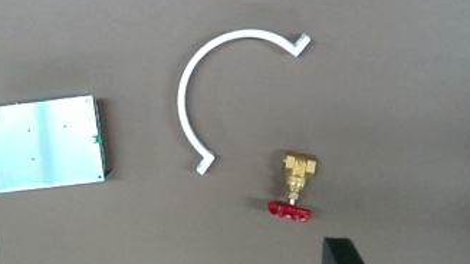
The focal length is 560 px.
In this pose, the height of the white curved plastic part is 2 cm.
